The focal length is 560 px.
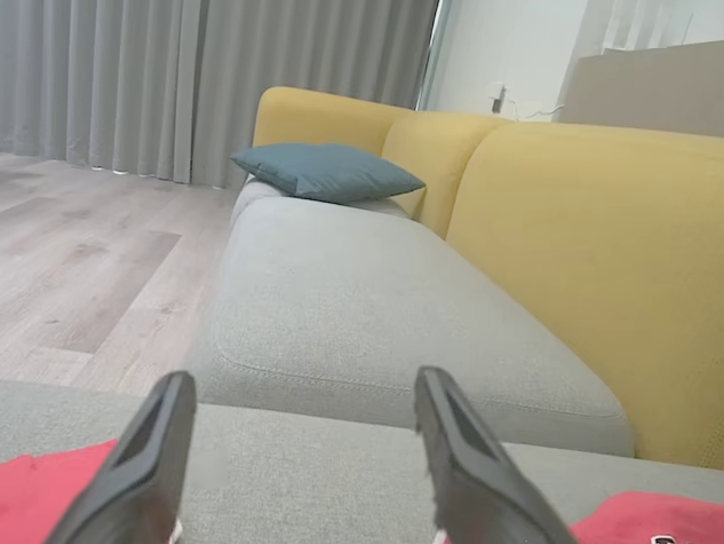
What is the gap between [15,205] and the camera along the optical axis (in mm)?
2272

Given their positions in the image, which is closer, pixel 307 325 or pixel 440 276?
pixel 307 325

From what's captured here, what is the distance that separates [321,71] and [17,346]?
2.860 m

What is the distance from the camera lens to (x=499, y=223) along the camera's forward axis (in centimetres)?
134.5

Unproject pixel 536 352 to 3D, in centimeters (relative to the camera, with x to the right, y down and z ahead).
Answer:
(23.6, 11.1, 78.1)

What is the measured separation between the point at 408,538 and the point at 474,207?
127.8 cm

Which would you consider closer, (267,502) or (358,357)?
(267,502)

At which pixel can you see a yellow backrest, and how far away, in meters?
(713,280), 0.700 meters

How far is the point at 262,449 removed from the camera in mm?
390

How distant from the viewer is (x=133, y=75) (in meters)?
3.434

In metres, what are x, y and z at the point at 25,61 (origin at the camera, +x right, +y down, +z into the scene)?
(-2.041, -1.289, 3.328)

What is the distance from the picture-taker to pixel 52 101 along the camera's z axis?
3400 mm

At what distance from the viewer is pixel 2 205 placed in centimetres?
222.8

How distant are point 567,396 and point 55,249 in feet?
5.799

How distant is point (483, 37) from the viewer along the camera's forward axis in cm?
271.5

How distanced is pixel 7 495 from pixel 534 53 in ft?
7.209

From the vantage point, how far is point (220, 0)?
135.03 inches

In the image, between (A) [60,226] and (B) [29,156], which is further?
(B) [29,156]
